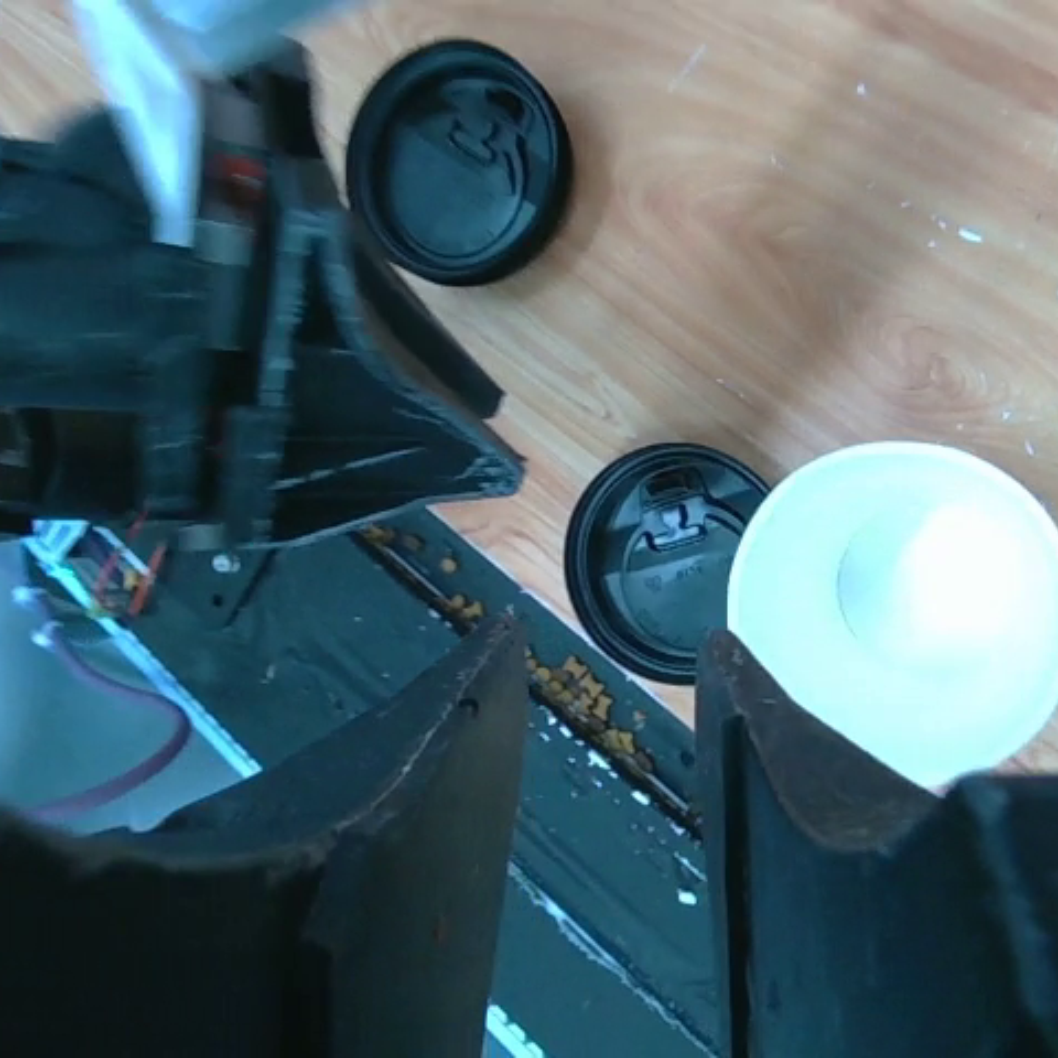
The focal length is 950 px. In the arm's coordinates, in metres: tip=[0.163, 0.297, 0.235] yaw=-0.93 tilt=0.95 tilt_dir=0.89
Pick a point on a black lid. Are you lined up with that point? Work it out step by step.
Black lid: pixel (457, 155)
Going straight down, the gripper lands at: (782, 597)
Offset right in the image ≈ -0.145 m
Offset up in the image ≈ 0.175 m
Image right, in the arm's axes = (cos(yaw), sin(yaw)) = (cos(-0.93), sin(-0.93)) = (0.598, -0.802)
Image up, in the arm's axes = (-sin(yaw), cos(yaw)) = (0.802, 0.598)
Move = offset right * image right + offset up * image up = -0.145 * (0.598, -0.802) + 0.175 * (0.802, 0.598) = (0.054, 0.221) m
Goal = tip + move = (0.163, 0.297) + (0.054, 0.221) = (0.217, 0.518) m
Length of the move = sqrt(0.054^2 + 0.221^2) = 0.228 m
Lined up (within 0.02 m)? 0.228 >= 0.02, so no
